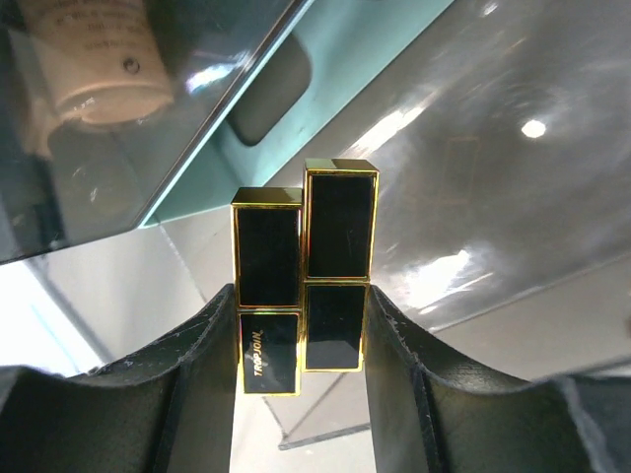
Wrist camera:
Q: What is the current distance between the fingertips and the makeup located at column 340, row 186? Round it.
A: Estimated at 2 inches.
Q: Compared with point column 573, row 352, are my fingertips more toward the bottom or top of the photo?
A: The fingertips are nearer the top of the photo than point column 573, row 352.
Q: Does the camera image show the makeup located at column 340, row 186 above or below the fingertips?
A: In the camera image, the makeup located at column 340, row 186 is above the fingertips.
